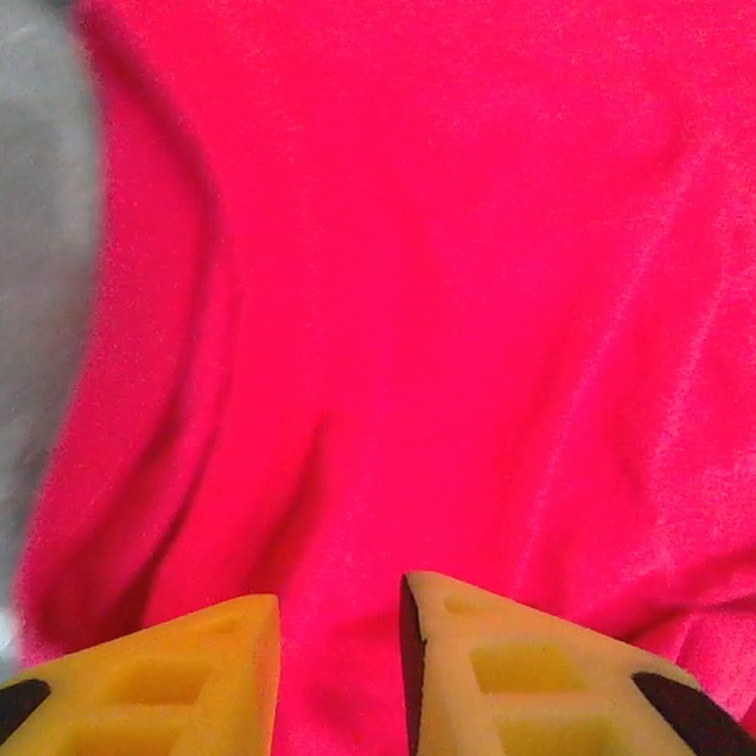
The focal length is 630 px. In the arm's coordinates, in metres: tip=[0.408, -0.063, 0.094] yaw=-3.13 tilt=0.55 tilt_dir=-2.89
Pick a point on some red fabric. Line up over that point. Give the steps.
Red fabric: at (467, 311)
Spot straight below the gripper: (186, 435)
Offset right in the image ≈ 0.089 m
Offset up in the image ≈ 0.020 m
Image right, in the arm's axes = (cos(yaw), sin(yaw)) = (cos(-3.13), sin(-3.13)) = (-1.000, -0.012)
Image up, in the arm's axes = (-sin(yaw), cos(yaw)) = (0.012, -1.000)
Move = offset right * image right + offset up * image up = 0.089 * (-1.000, -0.012) + 0.020 * (0.012, -1.000) = (-0.089, -0.021) m
New position = tip + move = (0.408, -0.063) + (-0.089, -0.021) = (0.319, -0.084) m
Distance to move = sqrt((-0.089)^2 + (-0.021)^2) = 0.091 m
Lined up to begin with (within 0.02 m)? 0.091 >= 0.02, so no
